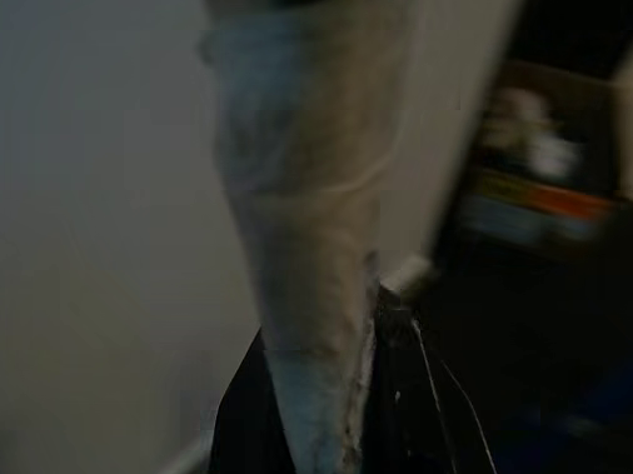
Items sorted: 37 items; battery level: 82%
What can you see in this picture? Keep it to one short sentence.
A pale tapering object up close, a plain greyish surface, thin pale strands and a blurry box with things in it.
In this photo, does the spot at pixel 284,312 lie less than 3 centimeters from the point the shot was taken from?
no
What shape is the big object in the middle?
Long, narrowing towards the bottom
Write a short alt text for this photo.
A dim, blurry close-up of a pale, worn-looking object in front of a plain surface.
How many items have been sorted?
37 items have been sorted.
